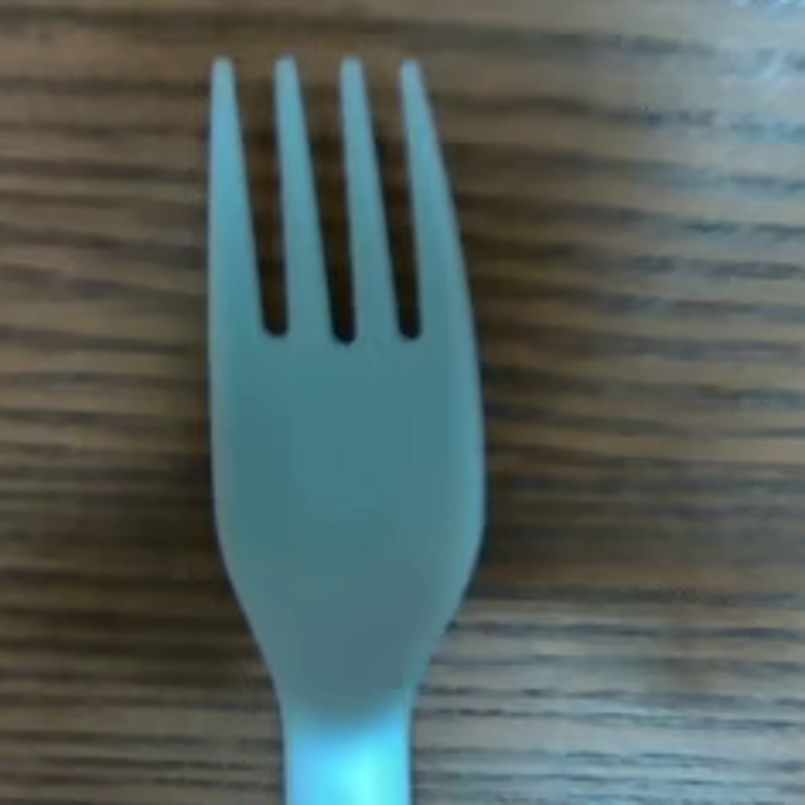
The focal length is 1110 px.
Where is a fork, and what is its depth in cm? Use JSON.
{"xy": [342, 417], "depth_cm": 10.4}
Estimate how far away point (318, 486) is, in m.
0.105
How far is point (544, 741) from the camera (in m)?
0.118
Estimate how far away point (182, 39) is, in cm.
9.7
